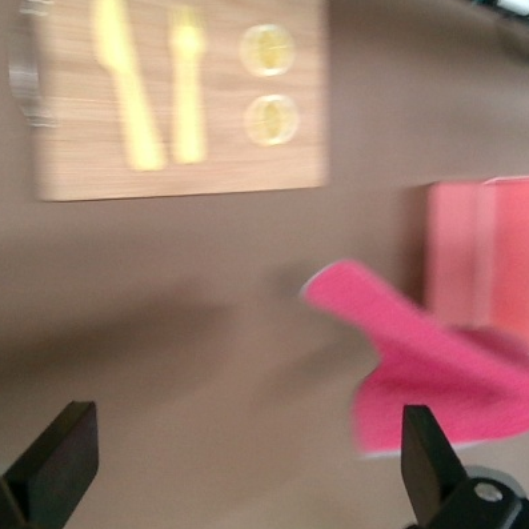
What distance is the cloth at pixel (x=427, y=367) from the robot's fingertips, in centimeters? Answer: ~33.7 cm
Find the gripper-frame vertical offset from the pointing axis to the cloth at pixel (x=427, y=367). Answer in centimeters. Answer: down: 9.7 cm
